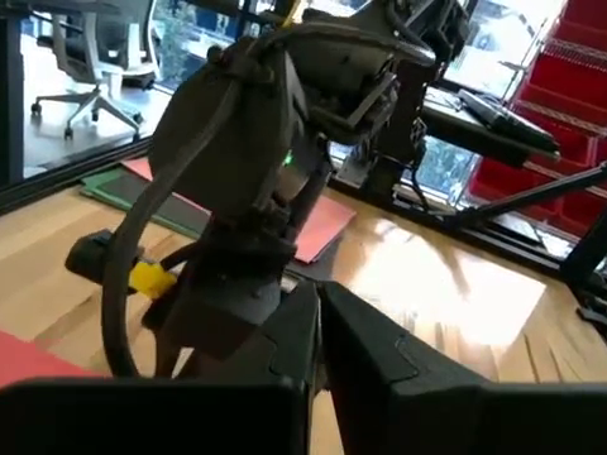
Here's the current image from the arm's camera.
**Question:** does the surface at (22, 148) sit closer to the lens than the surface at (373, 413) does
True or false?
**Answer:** False.

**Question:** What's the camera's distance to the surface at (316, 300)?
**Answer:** 92 millimeters.

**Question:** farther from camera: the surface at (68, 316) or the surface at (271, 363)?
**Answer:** The surface at (68, 316).

